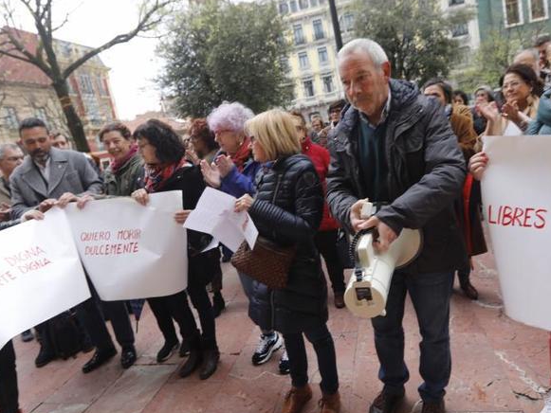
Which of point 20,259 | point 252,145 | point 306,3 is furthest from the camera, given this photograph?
point 306,3

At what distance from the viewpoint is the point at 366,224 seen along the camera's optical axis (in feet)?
5.65

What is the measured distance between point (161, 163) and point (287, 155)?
116 cm

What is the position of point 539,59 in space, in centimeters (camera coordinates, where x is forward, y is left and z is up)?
(465, -304, 170)

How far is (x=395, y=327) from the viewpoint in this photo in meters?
2.22

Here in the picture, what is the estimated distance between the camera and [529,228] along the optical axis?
1780 millimetres

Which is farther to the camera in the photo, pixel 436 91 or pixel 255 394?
pixel 436 91

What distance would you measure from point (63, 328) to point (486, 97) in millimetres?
4255

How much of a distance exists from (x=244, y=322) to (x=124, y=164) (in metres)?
1.83

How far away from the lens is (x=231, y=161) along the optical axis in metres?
2.86

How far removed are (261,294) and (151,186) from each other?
50.8 inches

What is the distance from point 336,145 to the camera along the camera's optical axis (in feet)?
7.09

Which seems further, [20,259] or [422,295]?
[20,259]

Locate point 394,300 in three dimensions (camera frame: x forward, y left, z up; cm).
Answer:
(216, -63, -50)

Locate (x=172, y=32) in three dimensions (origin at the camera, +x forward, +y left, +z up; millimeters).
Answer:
(15982, 3944, 6680)

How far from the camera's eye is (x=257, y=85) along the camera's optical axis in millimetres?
16553

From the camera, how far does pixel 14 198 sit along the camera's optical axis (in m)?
3.58

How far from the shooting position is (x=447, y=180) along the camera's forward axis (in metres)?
1.77

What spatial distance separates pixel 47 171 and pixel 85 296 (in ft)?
4.07

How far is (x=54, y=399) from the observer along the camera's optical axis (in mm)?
3359

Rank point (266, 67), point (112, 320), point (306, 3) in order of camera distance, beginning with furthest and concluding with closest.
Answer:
1. point (306, 3)
2. point (266, 67)
3. point (112, 320)

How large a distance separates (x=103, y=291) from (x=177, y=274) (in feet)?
1.92

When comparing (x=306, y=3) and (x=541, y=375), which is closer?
(x=541, y=375)
